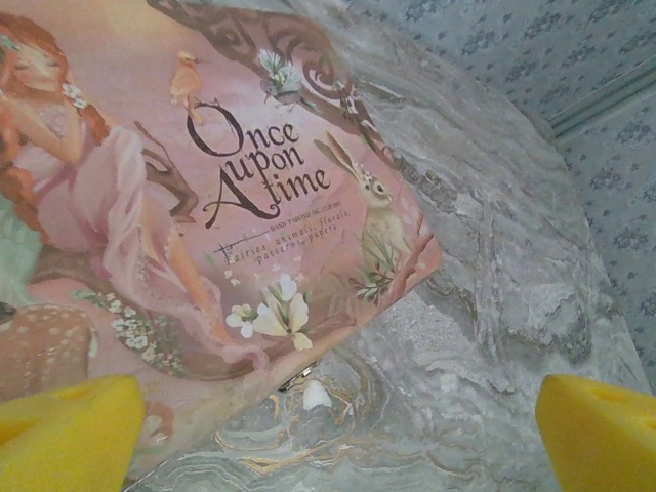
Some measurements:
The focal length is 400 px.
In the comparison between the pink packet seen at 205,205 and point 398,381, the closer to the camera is the pink packet seen at 205,205.
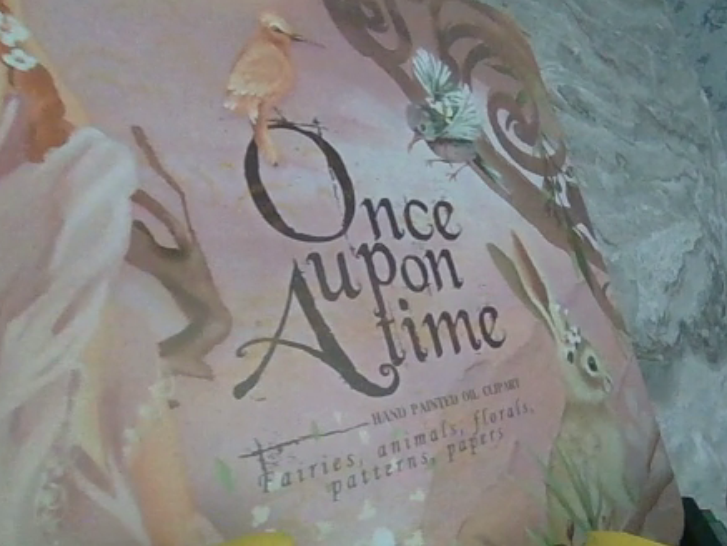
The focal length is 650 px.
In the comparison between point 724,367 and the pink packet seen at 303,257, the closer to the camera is the pink packet seen at 303,257.
